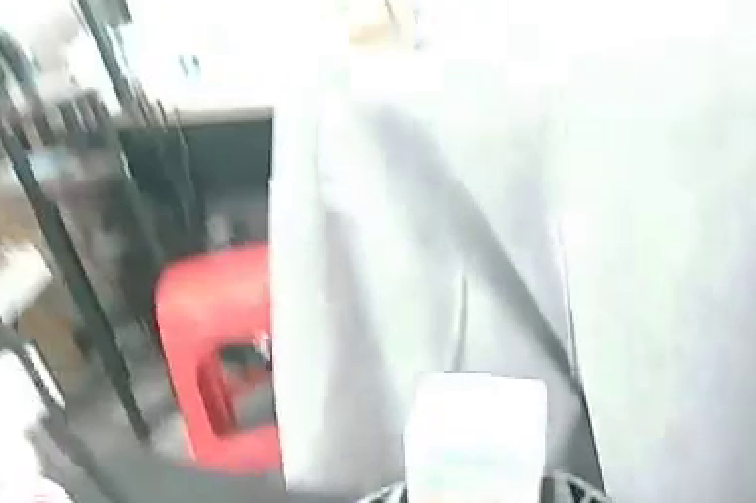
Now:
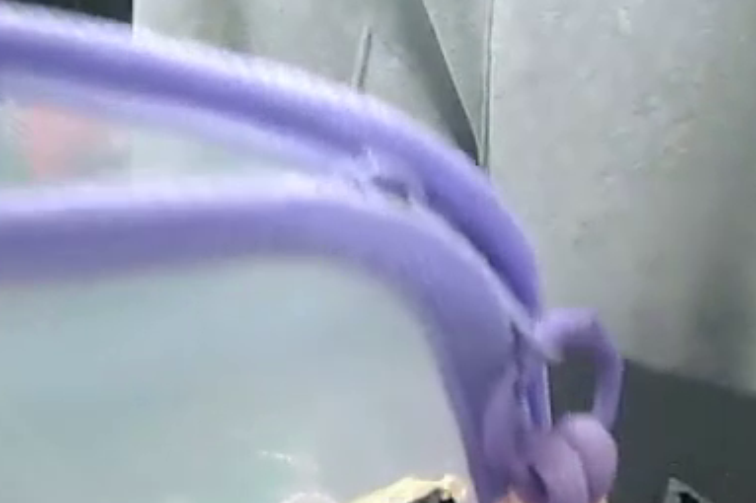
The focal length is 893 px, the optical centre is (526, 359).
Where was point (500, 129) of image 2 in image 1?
[586, 347]
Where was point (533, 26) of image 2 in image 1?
[604, 270]
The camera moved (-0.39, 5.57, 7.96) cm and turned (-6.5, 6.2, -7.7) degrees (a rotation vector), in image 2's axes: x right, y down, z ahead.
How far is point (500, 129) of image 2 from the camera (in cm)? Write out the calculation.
Same point in image 1: (586, 347)
Lens distortion: small
Corrected for the turn = (586, 347) rotated by (6.5, -6.2, 7.7) degrees = (497, 247)
Shift in y = 247 - 129 = 118 px
Pixels from centre = 247 - 359 = -112 px
Depth = (focal length * move down - pixels from centre * move ahead) / shift = (893 * 5.57 - (-112) * 7.96) / 118 = (4974.01 - (-891.52)) / 118 = 5865.53 / 118 = 49.7 cm
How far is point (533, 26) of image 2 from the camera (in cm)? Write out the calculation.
Same point in image 1: (604, 270)
Lens distortion: small
Corrected for the turn = (604, 270) rotated by (6.5, -6.2, 7.7) degrees = (526, 172)
Shift in y = 172 - 26 = 146 px
Pixels from centre = 172 - 359 = -187 px
Depth = (focal length * move down - pixels from centre * move ahead) / shift = (893 * 5.57 - (-187) * 7.96) / 146 = (4974.01 - (-1488.52)) / 146 = 6462.53 / 146 = 44.3 cm
